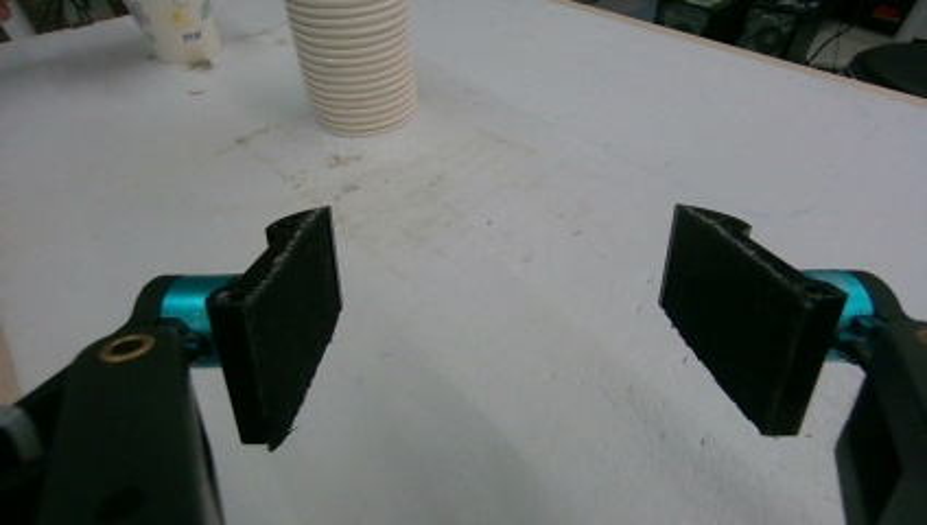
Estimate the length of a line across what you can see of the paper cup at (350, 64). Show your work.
Real size ≈ 6.6 cm
Edges: (302, 70), (409, 58)
Apparent size = √((409 - 302)² + (70 - 58)²) = 108 px
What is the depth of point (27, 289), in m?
0.218
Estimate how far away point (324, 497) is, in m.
0.151
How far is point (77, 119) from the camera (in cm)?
33.4
